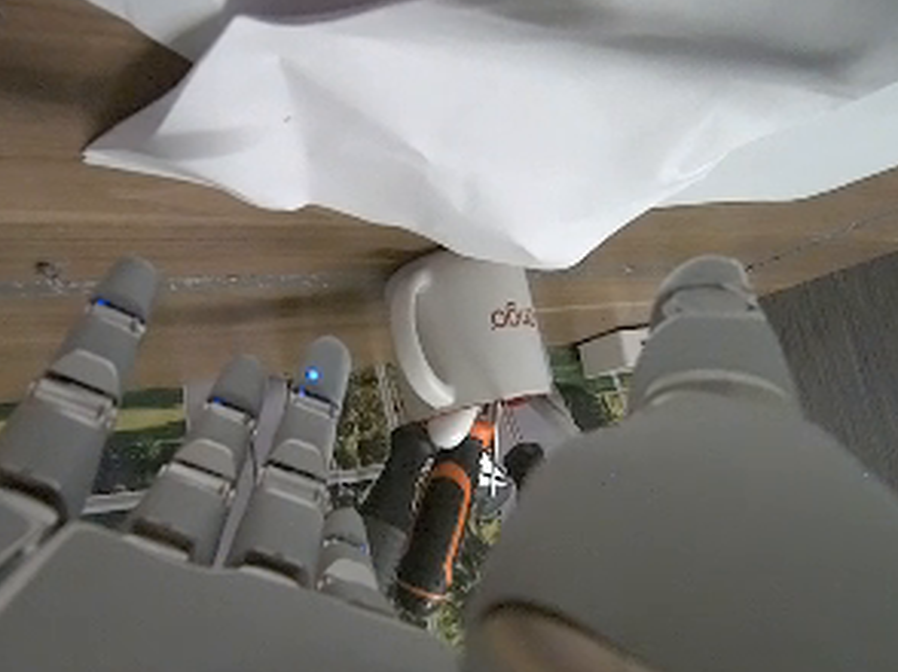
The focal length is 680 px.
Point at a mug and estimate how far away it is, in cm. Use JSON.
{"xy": [471, 358], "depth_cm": 38.5}
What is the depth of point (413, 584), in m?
0.411
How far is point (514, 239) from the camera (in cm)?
29.8
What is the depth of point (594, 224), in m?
0.302
